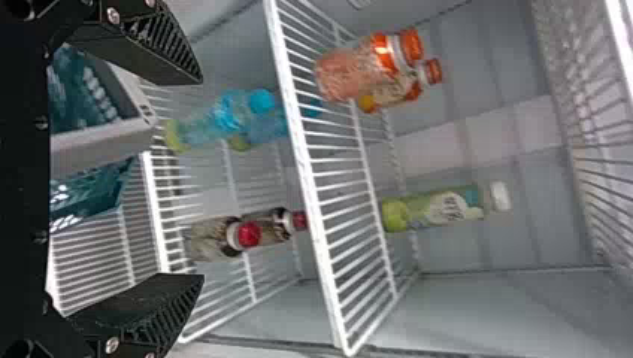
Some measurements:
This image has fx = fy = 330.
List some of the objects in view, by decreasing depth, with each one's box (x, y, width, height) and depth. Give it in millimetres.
1. dark bottle with red cap: [243, 207, 65, 39]; 580 mm
2. blue bottle: [228, 109, 62, 43]; 572 mm
3. orange juice bottle: [357, 58, 86, 55]; 477 mm
4. dark bottle with red cap: [182, 216, 79, 45]; 477 mm
5. green bottle: [381, 182, 130, 51]; 449 mm
6. orange juice bottle: [315, 28, 109, 73]; 375 mm

